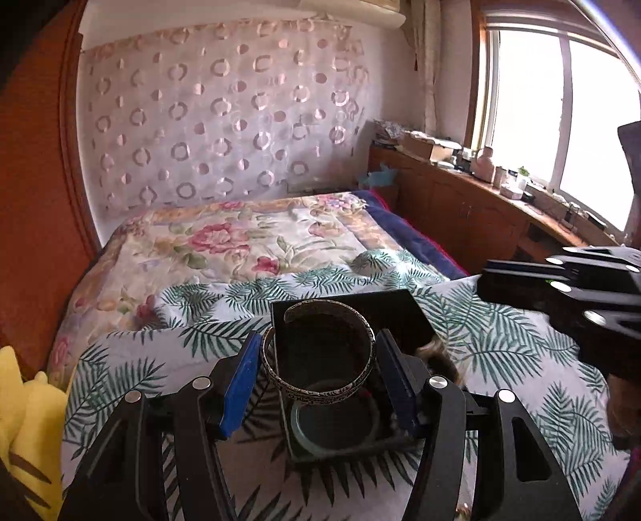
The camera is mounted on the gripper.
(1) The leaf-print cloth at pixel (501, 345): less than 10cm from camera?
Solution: No
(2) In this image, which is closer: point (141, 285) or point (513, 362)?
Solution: Point (513, 362), it seems.
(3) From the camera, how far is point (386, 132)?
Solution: Somewhere near 179.8cm.
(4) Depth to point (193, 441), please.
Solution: Estimated at 4.6cm.
